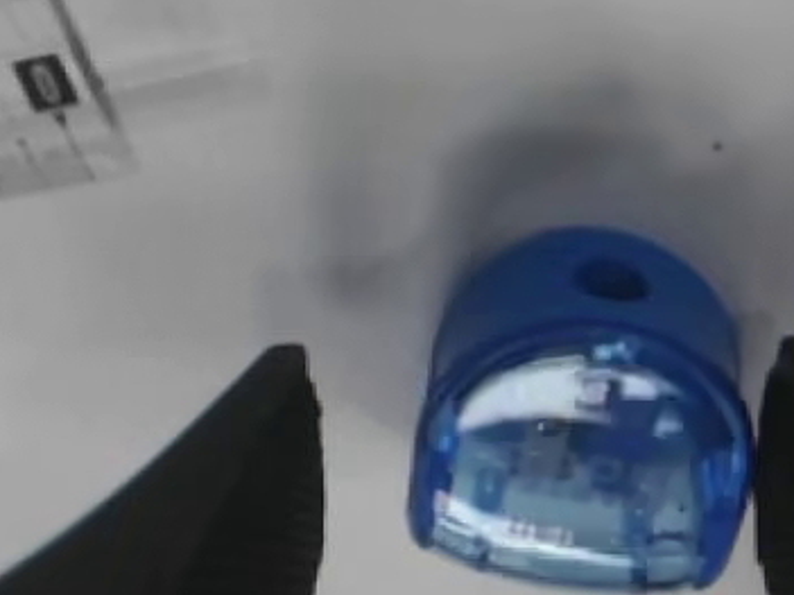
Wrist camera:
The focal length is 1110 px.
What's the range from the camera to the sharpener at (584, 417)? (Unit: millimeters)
About 115 millimeters
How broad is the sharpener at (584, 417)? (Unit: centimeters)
About 3.5 centimeters
